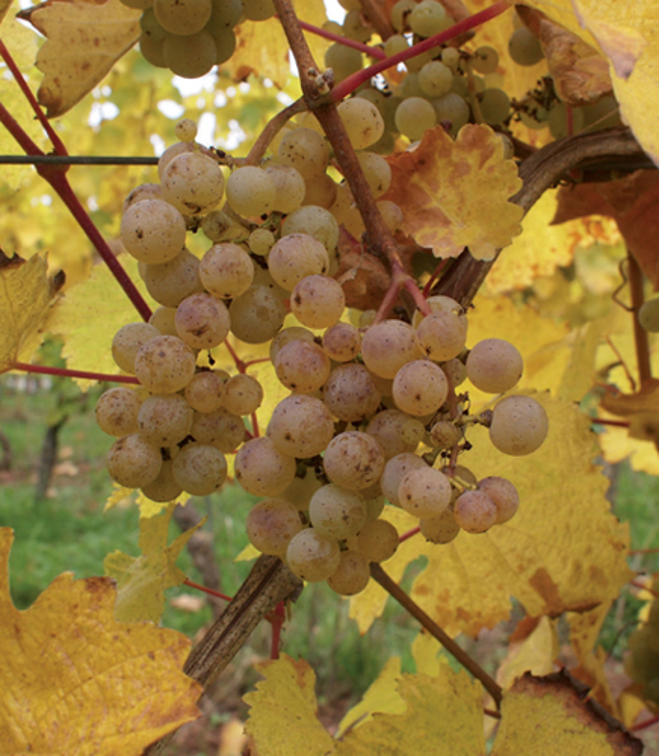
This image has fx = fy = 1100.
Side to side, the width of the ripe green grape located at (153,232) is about 15 millimetres.
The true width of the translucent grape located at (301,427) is 14 millimetres.
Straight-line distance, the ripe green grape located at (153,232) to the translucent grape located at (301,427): 54 millimetres.
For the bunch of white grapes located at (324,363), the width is 105 millimetres.
